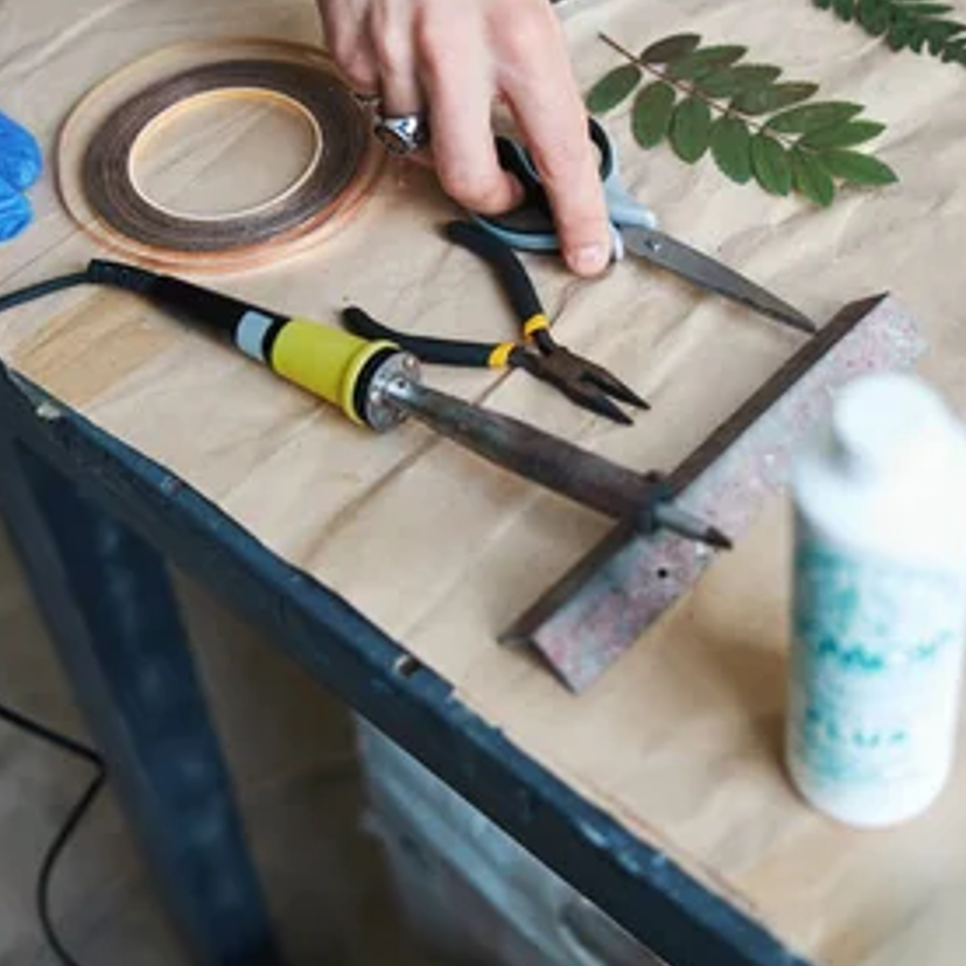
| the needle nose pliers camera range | 1.27 metres |
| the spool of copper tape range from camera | 1.39 metres |
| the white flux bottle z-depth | 1.01 metres |
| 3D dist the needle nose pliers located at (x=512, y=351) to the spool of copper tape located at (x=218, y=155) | 0.22 metres |
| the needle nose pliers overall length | 0.14 metres |
